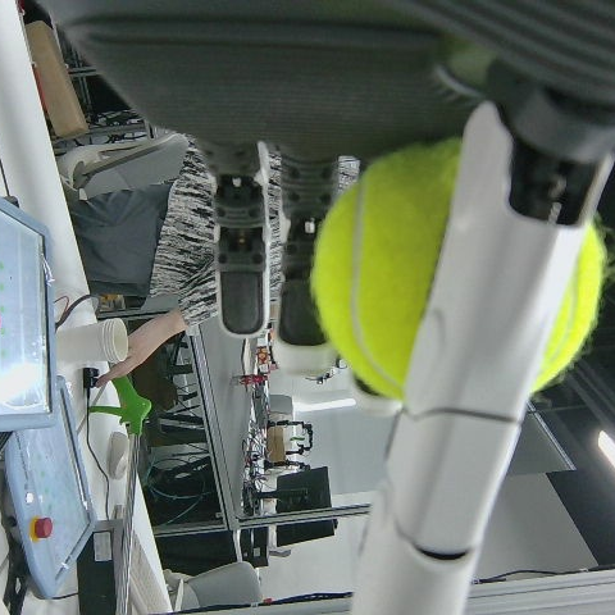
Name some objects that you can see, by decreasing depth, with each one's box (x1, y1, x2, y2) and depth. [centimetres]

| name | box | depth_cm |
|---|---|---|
| green clamp | [90, 377, 151, 436] | 123.2 |
| white paper cup | [56, 319, 128, 363] | 104.3 |

